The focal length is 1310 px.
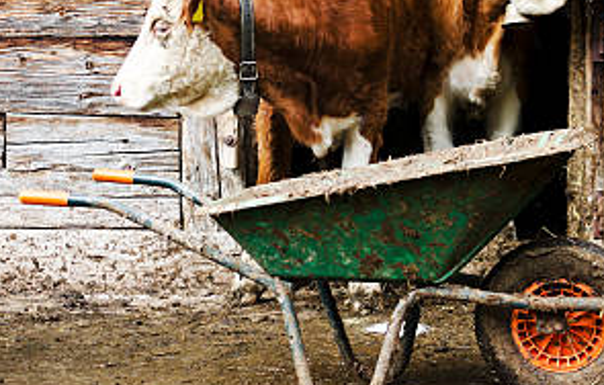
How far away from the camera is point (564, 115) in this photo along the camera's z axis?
25.1 ft

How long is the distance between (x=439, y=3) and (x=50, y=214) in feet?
6.43

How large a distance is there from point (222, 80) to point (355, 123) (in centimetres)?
72

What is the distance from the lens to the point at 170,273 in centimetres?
571

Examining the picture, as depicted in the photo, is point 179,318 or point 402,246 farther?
point 179,318

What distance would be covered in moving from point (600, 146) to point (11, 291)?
8.45ft

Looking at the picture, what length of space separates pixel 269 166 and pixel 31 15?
4.08ft

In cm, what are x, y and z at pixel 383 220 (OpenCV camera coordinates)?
(22, 7, 358)

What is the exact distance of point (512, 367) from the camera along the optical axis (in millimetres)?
3801

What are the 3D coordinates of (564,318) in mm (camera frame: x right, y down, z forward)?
(727, 350, 3771)

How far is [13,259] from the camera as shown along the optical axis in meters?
5.74

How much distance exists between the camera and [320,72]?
17.0 feet

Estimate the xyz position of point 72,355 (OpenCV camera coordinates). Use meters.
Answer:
(-0.80, 0.57, 4.55)

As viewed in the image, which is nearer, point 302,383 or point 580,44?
point 302,383

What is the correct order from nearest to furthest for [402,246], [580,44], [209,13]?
[402,246] < [209,13] < [580,44]

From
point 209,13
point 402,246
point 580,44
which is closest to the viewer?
point 402,246

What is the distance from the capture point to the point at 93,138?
18.7 ft

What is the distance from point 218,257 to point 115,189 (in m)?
2.08

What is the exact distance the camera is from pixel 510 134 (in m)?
6.08

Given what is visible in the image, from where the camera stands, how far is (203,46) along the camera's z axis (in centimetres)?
480

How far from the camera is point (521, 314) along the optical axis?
3.82 m

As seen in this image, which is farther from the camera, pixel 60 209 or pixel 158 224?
pixel 60 209

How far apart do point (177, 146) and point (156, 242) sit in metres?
0.43
